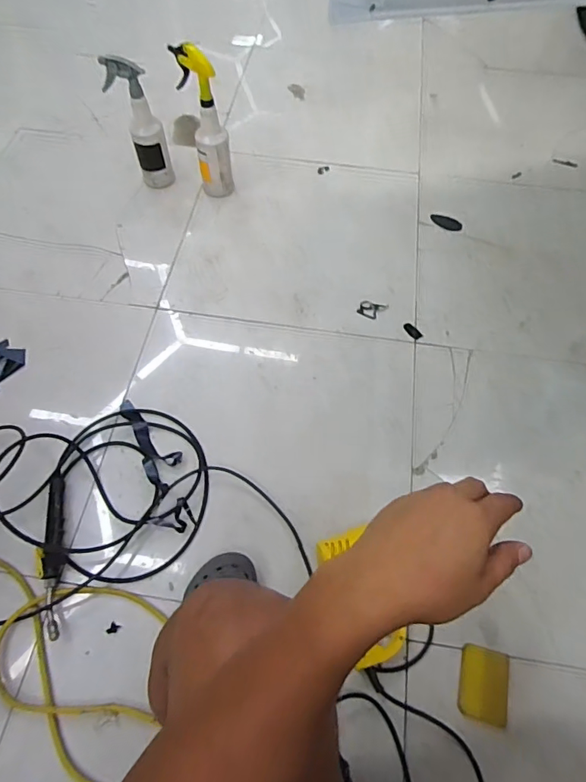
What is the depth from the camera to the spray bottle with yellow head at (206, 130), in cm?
119.4
